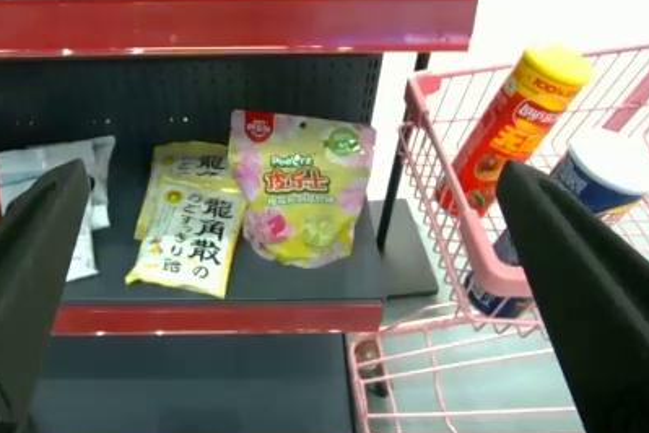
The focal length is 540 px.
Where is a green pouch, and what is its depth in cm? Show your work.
Location: (300, 186)
Edges: (238, 183), (364, 200)
Size in pixels = sqrt((364 - 238)**2 + (200 - 183)**2) = 127 px
Physical size ~ 15.4 cm
Depth = focal length * physical size / size in pixels = 540 * 15.4 / 127 = 65.5 cm
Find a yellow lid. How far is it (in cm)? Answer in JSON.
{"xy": [558, 65], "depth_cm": 50.2}
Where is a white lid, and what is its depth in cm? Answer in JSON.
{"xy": [615, 160], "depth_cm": 41.5}
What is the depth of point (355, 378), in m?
1.005
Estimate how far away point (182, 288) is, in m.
0.694
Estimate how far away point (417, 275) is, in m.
1.288
